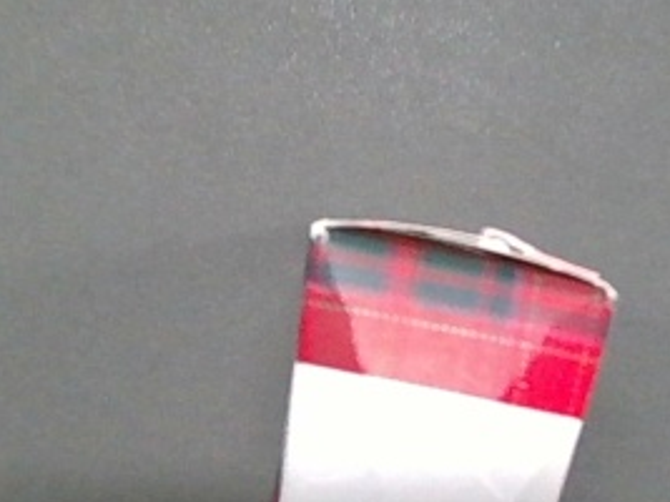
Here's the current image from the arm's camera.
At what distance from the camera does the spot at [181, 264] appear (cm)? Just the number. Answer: 23
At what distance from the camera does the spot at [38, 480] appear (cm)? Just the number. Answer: 23
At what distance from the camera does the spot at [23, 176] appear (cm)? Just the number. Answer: 23
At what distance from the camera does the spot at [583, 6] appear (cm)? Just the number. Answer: 23
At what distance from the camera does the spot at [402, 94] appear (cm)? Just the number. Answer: 23
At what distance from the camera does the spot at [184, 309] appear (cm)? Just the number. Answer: 23
